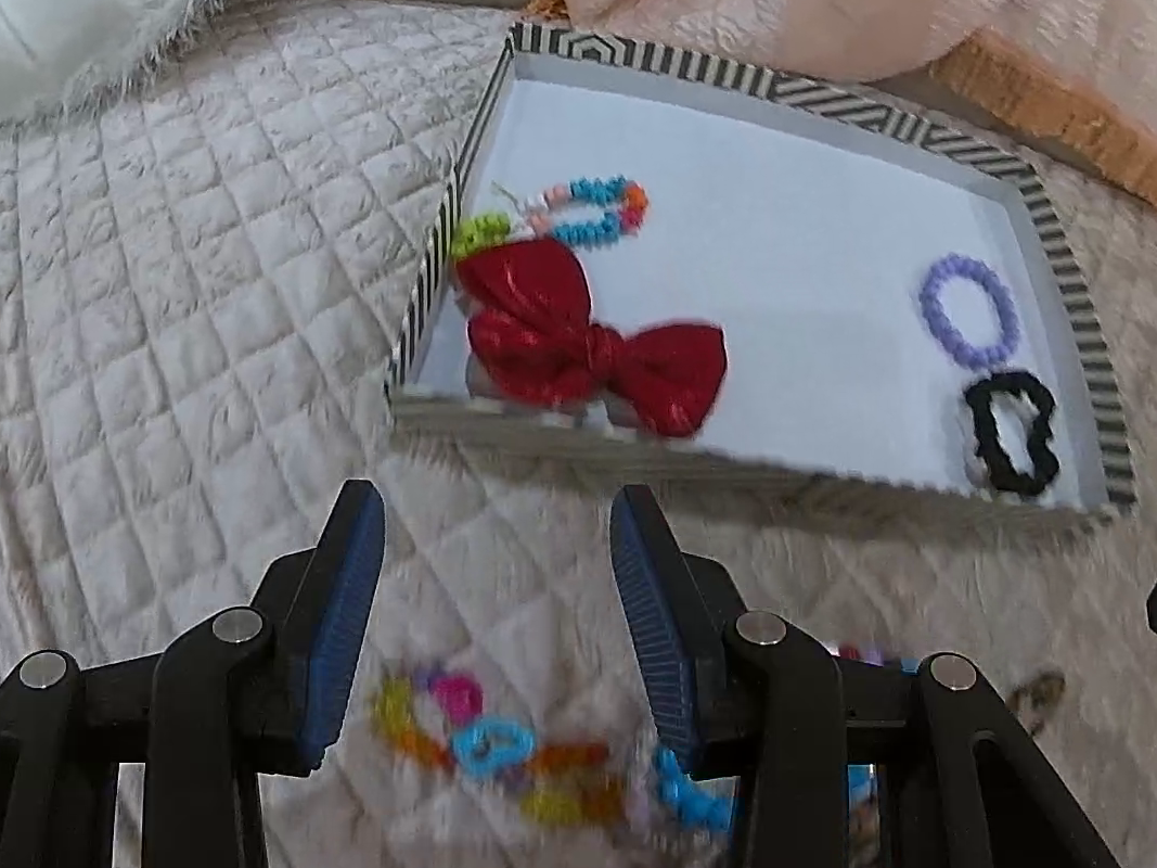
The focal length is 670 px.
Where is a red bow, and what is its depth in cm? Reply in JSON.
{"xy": [535, 336], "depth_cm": 22.9}
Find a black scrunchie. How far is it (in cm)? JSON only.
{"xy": [1017, 385], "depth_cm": 24.1}
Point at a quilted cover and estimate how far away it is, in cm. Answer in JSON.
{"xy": [53, 400], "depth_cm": 24.2}
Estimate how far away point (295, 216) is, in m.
0.30
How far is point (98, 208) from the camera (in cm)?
30.4
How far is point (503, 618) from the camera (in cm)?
20.6
